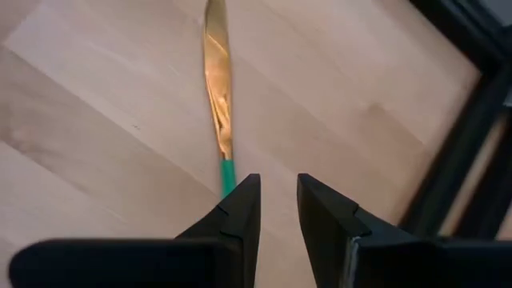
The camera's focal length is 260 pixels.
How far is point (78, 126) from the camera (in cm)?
17.5
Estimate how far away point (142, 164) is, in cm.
18.2
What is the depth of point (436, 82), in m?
0.246
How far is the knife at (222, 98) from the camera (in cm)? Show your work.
Actual size: about 1.6 cm
Edges: (209, 99), (231, 98)
Size in the image = sqrt((231 - 209)^2 + (99 - 98)^2) = 22 px
Distance = focal length * actual size / size in the image = 260 * 1.6 / 22 = 18.9 cm
